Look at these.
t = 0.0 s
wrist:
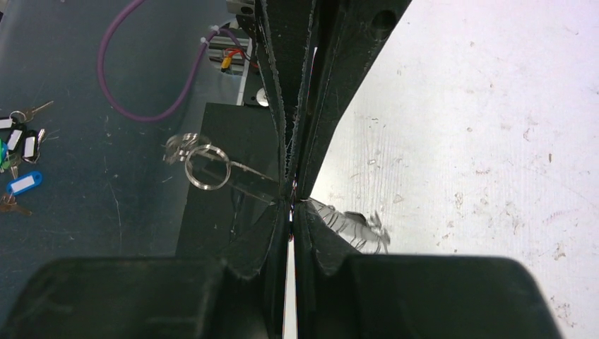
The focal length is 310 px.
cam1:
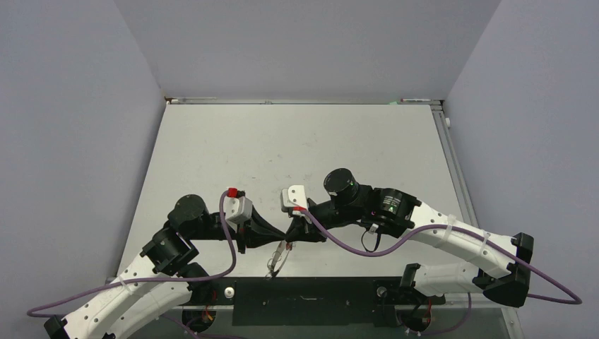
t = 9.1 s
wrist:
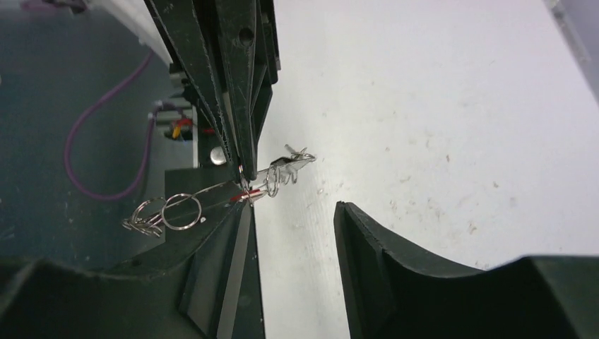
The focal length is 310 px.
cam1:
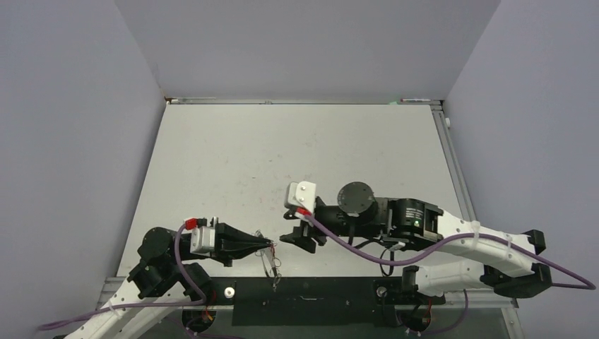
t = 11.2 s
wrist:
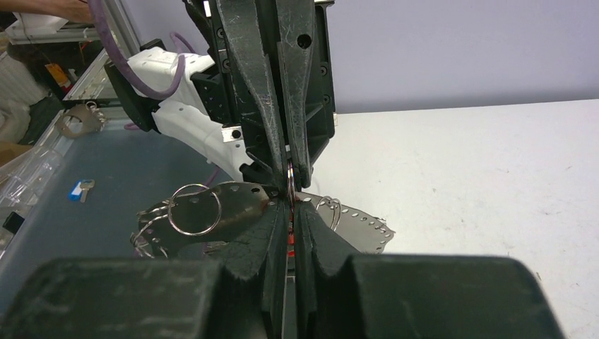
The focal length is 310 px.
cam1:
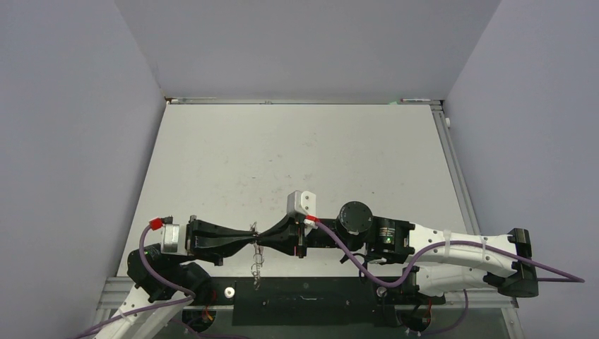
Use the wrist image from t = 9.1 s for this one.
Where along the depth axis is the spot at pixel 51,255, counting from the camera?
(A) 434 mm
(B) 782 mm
(A)
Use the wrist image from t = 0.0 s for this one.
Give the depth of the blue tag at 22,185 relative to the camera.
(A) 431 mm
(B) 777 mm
(A)
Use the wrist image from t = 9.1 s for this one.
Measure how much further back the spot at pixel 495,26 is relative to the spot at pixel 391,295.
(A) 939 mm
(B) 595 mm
(B)
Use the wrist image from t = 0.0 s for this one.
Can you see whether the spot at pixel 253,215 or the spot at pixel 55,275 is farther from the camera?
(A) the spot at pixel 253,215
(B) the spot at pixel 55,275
(A)
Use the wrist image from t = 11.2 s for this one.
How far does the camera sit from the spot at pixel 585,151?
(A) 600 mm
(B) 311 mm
(A)
